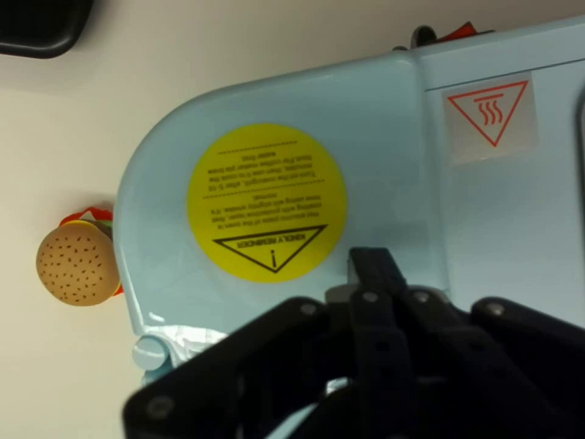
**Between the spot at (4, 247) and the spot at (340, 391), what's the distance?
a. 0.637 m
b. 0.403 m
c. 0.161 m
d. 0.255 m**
b.

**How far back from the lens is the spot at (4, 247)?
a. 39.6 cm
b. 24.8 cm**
a.

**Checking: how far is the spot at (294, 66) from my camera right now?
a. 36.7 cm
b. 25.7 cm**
a.

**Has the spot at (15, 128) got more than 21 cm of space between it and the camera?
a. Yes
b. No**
a.

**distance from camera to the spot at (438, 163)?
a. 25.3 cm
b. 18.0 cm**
b.

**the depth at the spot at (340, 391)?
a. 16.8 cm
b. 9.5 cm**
b.

